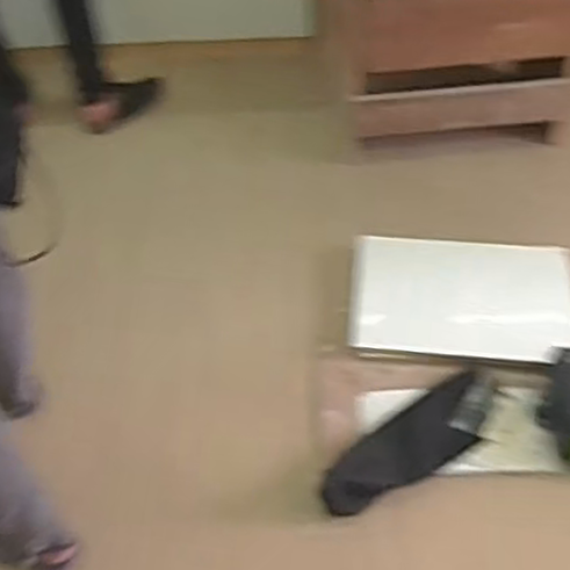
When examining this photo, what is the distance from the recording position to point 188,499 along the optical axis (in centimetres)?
173.3

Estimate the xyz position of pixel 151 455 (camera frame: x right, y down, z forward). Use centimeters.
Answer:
(-27.9, 34.7, 180.0)

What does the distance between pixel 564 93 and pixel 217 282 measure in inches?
43.03

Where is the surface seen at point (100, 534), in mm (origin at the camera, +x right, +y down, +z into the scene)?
(-355, 471, 1675)

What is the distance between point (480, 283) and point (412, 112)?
0.624 meters

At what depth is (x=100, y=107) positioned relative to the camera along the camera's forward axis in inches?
103.13

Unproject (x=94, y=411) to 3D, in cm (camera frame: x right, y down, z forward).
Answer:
(-41.1, 26.7, 185.5)

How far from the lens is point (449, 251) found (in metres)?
2.026

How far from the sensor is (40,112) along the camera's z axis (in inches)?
98.44

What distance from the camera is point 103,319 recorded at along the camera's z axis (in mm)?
2102

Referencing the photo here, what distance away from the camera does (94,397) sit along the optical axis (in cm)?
188.7

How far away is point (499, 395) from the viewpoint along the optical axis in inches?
73.70

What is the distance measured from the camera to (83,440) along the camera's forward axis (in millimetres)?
1802

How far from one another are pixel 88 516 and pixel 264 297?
701 mm

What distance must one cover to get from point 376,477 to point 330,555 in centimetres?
18.7

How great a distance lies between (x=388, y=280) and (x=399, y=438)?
37.3cm

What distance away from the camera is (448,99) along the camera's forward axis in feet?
7.726
